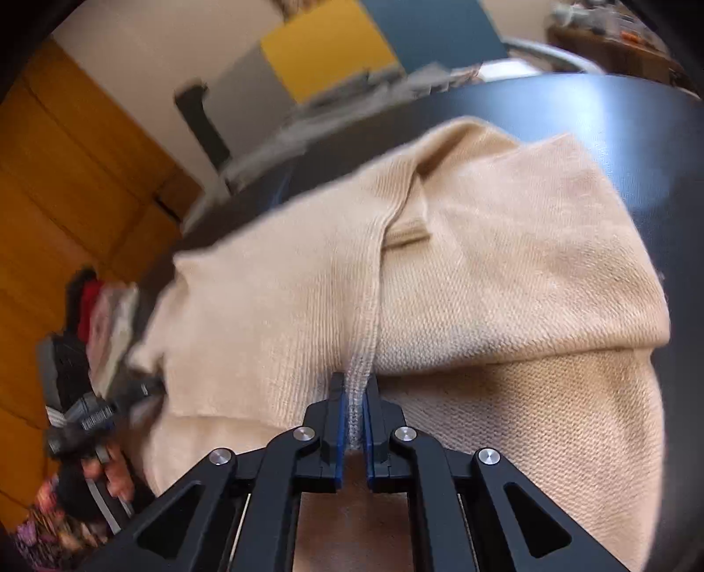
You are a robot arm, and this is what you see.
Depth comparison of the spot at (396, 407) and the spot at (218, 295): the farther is the spot at (218, 295).
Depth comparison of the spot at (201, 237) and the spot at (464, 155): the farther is the spot at (201, 237).
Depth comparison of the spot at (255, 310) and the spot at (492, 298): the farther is the spot at (255, 310).
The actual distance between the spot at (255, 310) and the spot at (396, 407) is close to 116 mm.
